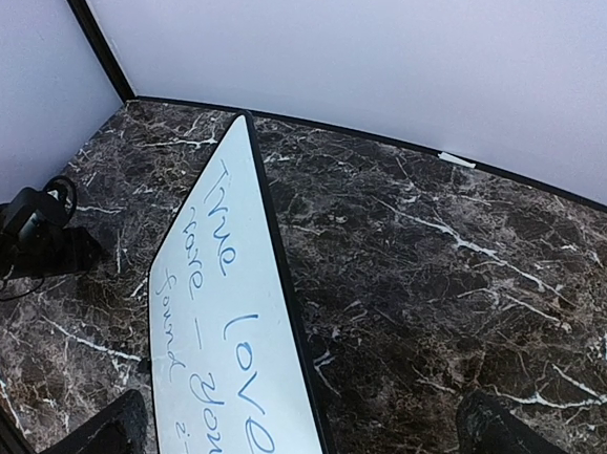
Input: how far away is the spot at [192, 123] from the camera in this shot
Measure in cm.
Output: approx. 69.8 cm
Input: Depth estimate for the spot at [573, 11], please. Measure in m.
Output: approx. 0.287 m
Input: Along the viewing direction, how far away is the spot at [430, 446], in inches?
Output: approx. 12.7 in
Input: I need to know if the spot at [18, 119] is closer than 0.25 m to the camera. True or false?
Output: false
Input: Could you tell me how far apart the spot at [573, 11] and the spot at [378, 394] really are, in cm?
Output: approx. 50.8 cm
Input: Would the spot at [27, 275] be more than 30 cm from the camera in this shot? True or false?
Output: true
